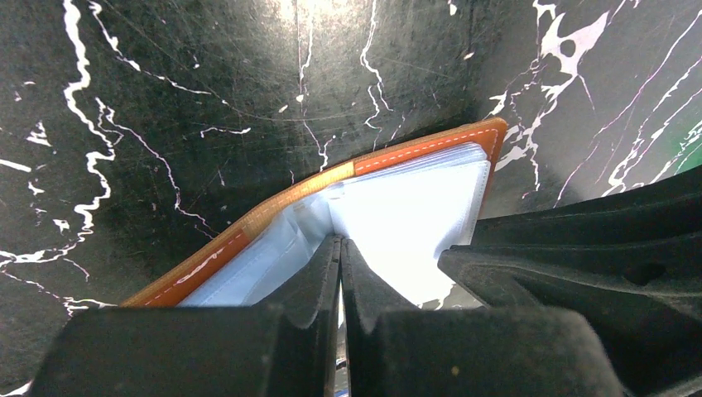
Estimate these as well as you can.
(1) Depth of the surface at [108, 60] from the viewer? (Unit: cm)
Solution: The depth is 7.4 cm.
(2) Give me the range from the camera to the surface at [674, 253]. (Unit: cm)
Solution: It's about 9.4 cm away.
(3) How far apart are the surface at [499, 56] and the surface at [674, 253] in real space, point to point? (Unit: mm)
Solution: It comes to 74 mm.
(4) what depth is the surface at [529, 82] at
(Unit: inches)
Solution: Maybe 5.1 in.
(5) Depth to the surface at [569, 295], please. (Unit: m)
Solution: Somewhere near 0.120 m.
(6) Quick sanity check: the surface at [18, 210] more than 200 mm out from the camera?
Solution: No.
